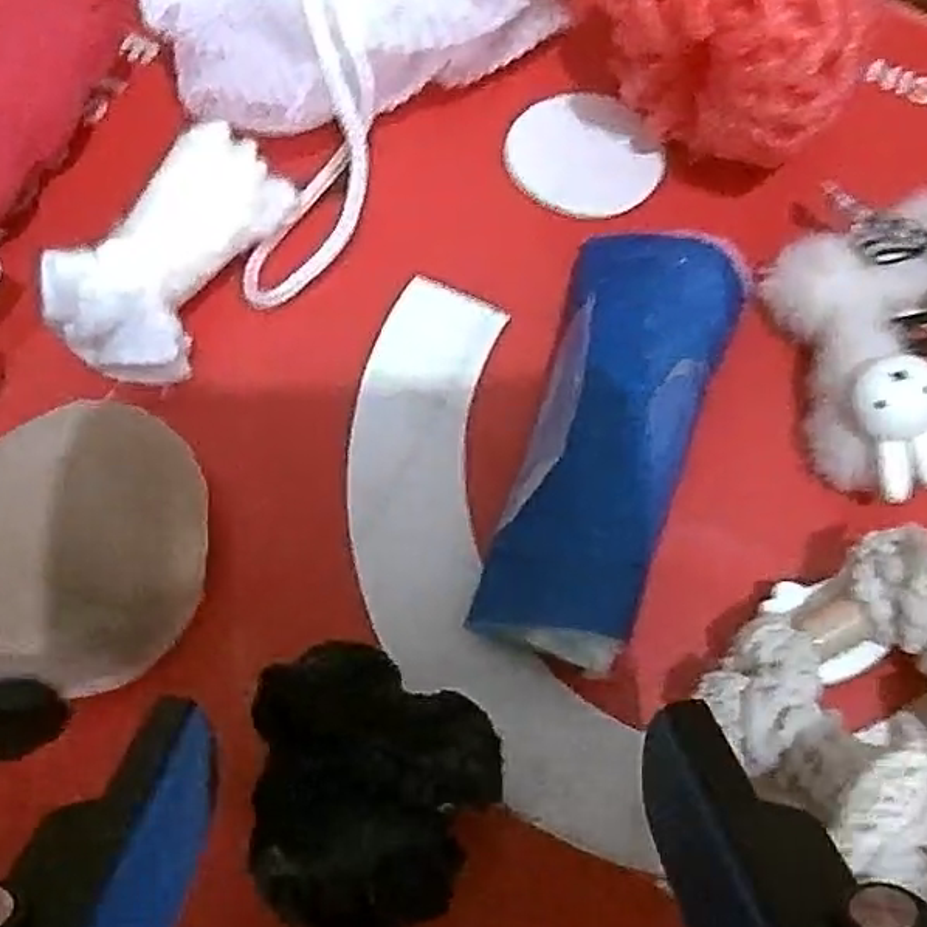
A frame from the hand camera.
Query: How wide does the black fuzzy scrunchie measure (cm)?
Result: 2.9 cm
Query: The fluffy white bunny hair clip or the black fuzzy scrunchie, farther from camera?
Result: the fluffy white bunny hair clip
